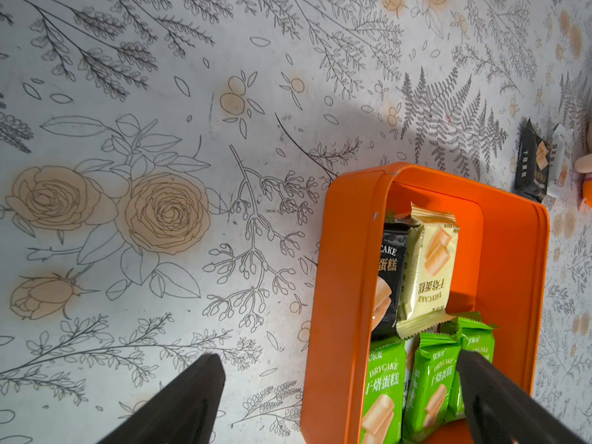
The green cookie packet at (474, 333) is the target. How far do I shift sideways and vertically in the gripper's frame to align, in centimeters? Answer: To center the green cookie packet at (474, 333) on the tool axis, the gripper moves 12.2 centimeters right and 9.5 centimeters down.
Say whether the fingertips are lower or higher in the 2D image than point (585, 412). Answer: The fingertips are higher in the 2D image.
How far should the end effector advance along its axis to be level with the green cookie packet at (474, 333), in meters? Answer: 0.093 meters more.
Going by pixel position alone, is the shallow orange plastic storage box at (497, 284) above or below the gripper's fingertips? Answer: The shallow orange plastic storage box at (497, 284) appears above the gripper's fingertips in the image.
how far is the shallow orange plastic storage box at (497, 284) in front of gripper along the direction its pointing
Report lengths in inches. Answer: Close to 5.3 inches.
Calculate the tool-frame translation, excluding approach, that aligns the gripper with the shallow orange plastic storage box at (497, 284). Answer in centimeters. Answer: It's 16.2 centimeters right and 8.0 centimeters down in the gripper's frame.
